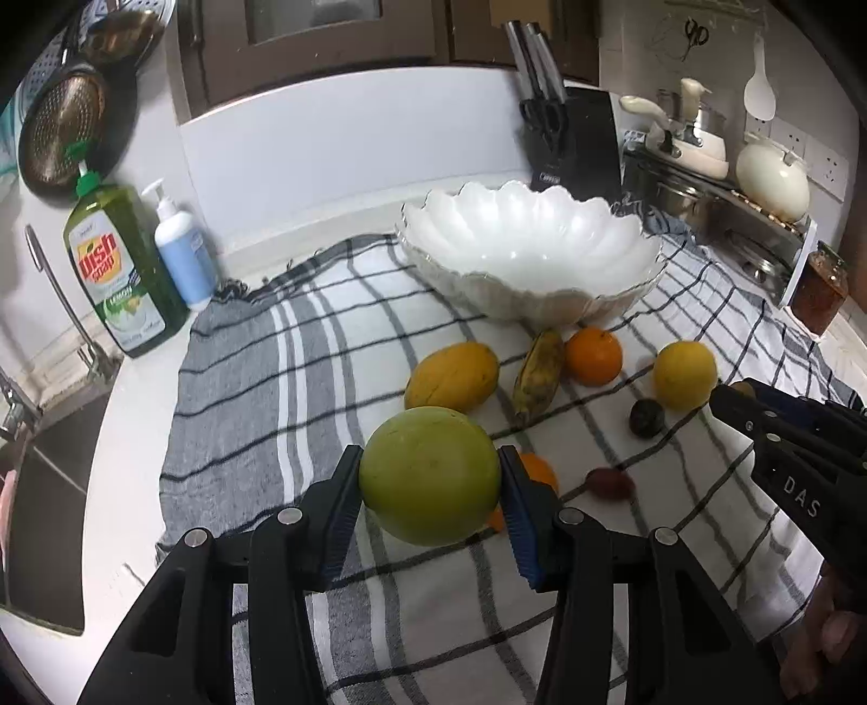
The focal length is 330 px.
1. How far should the jaws open to grab the large round green fruit at (428, 473)? (Unit: inches) Format: JSON
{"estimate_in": 1.7}
2. Say the depth of the checked cloth. (Unit: inches) Format: JSON
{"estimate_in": 10.8}
3. Which one is less deep in the scene, the yellow fruit at (459, 375) or the large round green fruit at (428, 473)? Format: JSON
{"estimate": "large round green fruit"}
